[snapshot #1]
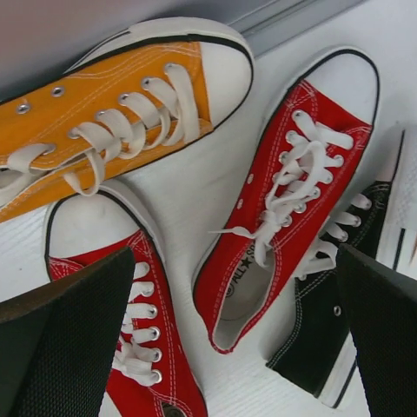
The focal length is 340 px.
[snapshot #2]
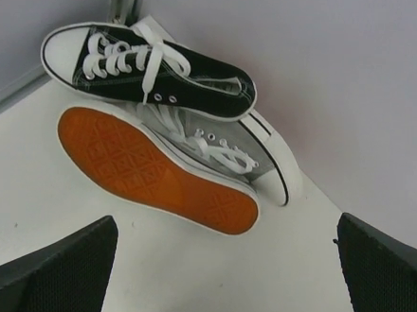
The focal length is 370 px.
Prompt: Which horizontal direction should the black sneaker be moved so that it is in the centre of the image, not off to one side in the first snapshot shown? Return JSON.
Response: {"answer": "left"}

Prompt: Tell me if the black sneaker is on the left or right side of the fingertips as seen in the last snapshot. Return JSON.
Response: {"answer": "left"}

